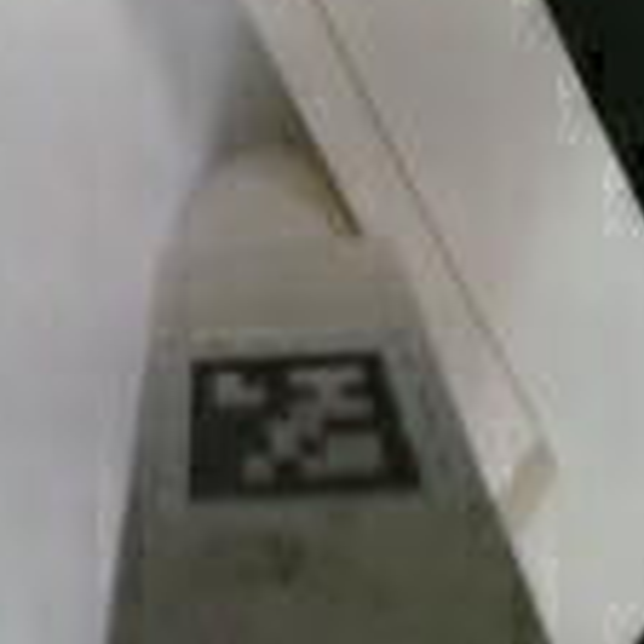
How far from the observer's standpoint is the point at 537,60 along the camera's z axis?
0.115 metres

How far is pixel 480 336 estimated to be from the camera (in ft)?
0.397

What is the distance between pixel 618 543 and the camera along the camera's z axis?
12.9 centimetres

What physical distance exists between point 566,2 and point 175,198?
2.44 inches

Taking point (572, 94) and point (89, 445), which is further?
point (89, 445)

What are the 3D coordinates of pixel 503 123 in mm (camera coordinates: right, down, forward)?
(22, -14, 116)

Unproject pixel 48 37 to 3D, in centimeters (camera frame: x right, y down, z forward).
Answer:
(-4.0, -2.4, 13.1)

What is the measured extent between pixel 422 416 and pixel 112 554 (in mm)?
78

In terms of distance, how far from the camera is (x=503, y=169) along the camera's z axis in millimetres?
117

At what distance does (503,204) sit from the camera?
11.8 cm

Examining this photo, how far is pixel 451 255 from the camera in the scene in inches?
4.66

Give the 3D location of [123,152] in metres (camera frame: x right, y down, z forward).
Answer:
(-0.030, -0.014, 0.135)

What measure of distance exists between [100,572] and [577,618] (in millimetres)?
73

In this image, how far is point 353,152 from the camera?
0.114 m

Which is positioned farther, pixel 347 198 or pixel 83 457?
pixel 83 457

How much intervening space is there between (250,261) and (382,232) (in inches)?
0.75

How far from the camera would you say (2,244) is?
0.135 metres

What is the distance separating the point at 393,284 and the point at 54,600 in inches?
2.86

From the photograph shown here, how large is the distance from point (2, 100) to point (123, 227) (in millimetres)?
21

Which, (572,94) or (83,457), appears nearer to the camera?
(572,94)

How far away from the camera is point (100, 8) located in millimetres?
131
